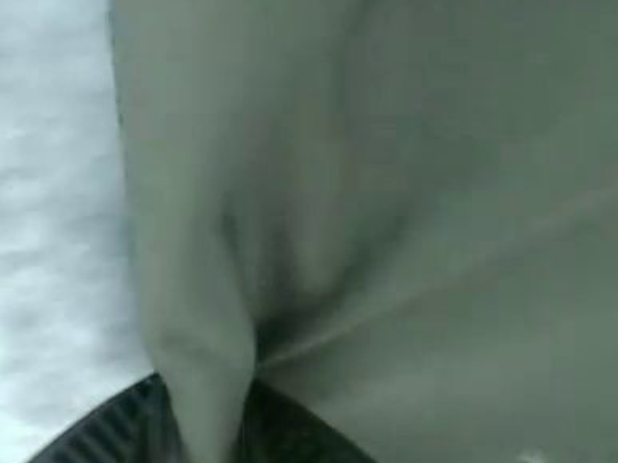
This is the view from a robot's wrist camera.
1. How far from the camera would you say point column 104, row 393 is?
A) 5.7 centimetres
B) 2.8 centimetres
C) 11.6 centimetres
C) 11.6 centimetres
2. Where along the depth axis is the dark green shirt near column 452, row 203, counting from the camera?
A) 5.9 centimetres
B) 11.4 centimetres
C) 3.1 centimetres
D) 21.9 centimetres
B) 11.4 centimetres
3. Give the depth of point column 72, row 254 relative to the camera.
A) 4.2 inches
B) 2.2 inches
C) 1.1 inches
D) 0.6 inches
A) 4.2 inches
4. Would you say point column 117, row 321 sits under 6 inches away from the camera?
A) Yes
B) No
A) Yes
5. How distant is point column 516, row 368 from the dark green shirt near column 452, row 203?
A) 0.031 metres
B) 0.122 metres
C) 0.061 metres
A) 0.031 metres
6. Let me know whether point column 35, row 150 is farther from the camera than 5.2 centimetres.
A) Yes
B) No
A) Yes
